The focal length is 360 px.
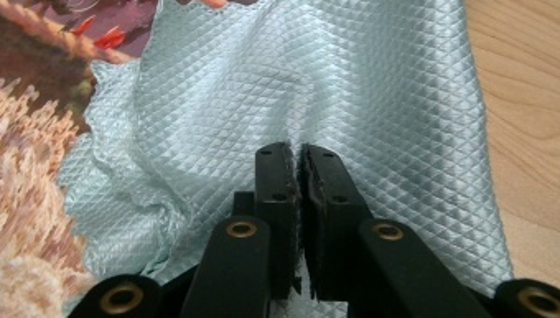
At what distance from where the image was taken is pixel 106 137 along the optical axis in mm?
98

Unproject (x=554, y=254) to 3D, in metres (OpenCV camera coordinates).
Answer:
(0.093, 0.032, 0.124)

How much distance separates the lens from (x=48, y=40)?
0.12 m

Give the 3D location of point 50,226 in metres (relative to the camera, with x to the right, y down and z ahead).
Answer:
(-0.070, 0.021, 0.105)

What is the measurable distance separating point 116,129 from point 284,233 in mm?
59

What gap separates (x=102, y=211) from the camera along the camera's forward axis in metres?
0.10

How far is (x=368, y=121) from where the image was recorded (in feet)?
0.33

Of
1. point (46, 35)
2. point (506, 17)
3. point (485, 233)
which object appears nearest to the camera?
point (485, 233)

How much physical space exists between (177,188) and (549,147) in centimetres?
13.5

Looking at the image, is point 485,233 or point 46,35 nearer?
point 485,233

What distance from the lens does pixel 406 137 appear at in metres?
0.09

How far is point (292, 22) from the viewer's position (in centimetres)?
10.7

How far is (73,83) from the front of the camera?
0.12 metres

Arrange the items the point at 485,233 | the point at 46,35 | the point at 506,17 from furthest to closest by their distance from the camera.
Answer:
the point at 506,17 > the point at 46,35 > the point at 485,233

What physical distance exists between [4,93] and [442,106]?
13.8 cm

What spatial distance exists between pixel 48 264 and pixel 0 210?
24 mm

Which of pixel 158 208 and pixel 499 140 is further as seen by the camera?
pixel 499 140

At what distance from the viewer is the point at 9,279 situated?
3.94 inches

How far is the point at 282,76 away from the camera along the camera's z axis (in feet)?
0.33

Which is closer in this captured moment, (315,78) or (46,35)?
(315,78)

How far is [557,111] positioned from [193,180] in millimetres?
140

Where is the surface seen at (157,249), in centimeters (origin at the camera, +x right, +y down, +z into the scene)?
(-3.2, 2.4, 9.2)

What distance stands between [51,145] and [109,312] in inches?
3.28
